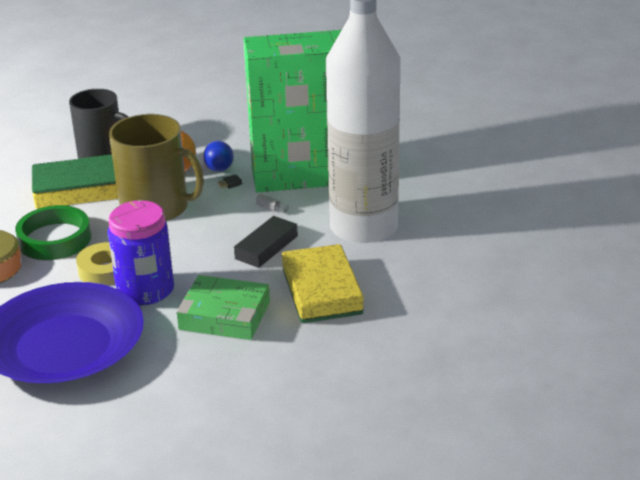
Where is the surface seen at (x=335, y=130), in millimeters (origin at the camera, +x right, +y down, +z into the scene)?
(19, -132, 1441)

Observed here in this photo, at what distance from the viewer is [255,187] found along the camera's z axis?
1.613m

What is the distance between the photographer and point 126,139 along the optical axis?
1.575m

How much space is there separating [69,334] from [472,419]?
0.467m

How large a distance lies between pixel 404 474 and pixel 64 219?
62.4 centimetres

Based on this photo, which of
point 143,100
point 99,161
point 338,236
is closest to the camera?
point 338,236

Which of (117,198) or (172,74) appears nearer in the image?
(117,198)

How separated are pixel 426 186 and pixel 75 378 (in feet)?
1.904

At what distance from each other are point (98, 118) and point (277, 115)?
261mm

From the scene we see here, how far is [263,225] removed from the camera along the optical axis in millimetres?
1515

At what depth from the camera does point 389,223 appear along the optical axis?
1.510 meters

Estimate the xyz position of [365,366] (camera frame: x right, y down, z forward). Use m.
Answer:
(0.050, 0.138, 1.309)

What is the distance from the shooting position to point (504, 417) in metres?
1.235

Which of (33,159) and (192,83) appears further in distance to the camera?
(192,83)

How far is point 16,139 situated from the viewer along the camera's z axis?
1.760 metres

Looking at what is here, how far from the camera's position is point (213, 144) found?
1647mm

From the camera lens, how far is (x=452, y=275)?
144.8 cm
